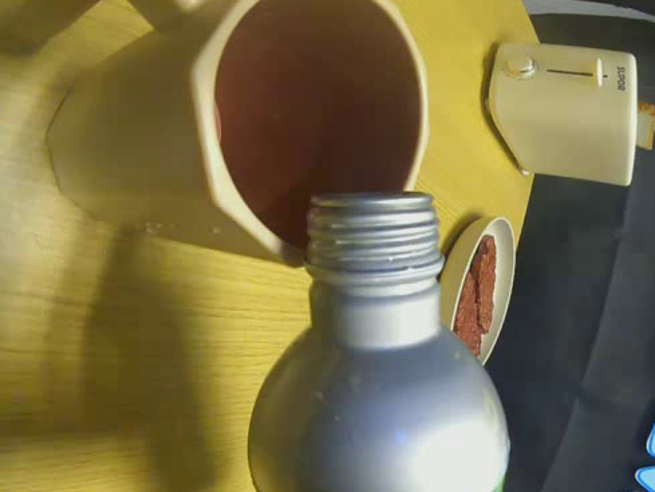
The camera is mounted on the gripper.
[INFO] the surface at x=302, y=355 distance from lens: 9 cm
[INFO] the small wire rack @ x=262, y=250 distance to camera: Small wire rack not found
[INFO] distance from camera to the surface at x=166, y=465: 21 cm
[INFO] the bottle @ x=377, y=436 depth estimate: 7 cm
